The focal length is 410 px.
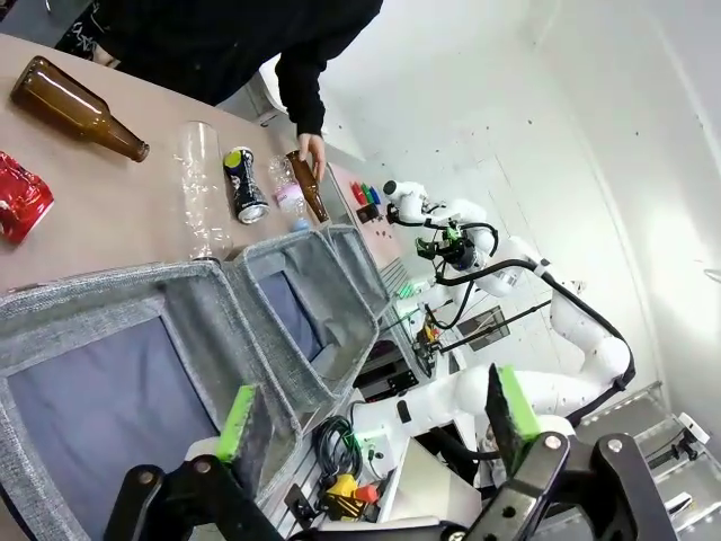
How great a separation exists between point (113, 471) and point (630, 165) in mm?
3642

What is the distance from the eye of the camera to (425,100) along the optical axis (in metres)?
3.69

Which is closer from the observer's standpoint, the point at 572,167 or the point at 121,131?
the point at 121,131

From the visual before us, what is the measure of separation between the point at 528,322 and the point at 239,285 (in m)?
3.63

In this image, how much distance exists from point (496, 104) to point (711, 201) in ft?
7.11

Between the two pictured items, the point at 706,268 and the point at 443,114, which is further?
the point at 443,114

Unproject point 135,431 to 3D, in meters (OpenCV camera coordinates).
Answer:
(-0.199, 0.137, 0.307)

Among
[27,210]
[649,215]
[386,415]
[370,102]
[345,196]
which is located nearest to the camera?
[27,210]

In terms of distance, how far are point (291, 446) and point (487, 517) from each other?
14.41 inches

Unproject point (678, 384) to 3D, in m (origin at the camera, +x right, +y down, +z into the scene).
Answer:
(3.035, 1.034, 2.970)

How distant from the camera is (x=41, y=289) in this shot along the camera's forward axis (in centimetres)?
20.0

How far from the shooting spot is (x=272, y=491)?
1.090 feet

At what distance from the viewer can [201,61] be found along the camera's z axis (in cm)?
75.7

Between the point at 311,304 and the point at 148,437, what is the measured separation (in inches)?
17.45

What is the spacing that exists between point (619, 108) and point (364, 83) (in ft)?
7.54

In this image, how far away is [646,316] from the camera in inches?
129.17

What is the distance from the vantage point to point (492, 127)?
355.4 centimetres

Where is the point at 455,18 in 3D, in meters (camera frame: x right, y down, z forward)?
(0.807, -2.194, 2.942)

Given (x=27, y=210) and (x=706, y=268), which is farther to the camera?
(x=706, y=268)

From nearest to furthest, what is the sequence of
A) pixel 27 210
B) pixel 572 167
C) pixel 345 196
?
pixel 27 210 → pixel 345 196 → pixel 572 167

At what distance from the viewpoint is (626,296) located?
3319 millimetres

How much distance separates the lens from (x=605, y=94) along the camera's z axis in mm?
2663

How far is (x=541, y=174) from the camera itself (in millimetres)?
3475
